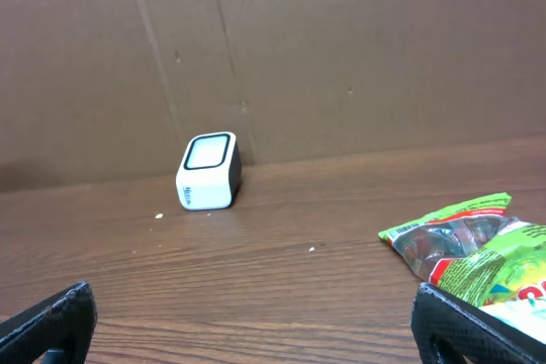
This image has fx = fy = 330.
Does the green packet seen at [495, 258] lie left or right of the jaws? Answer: right
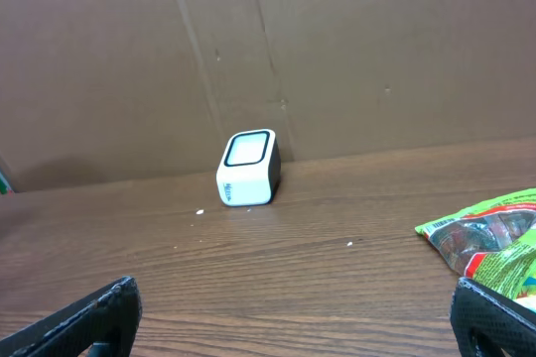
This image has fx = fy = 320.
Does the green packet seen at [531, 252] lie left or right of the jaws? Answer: right
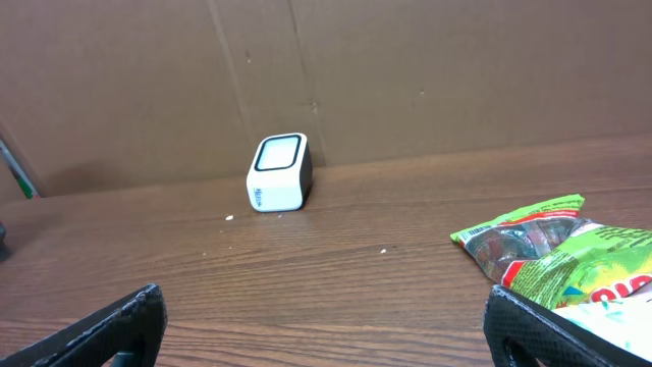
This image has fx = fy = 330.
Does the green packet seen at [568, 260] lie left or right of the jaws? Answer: right
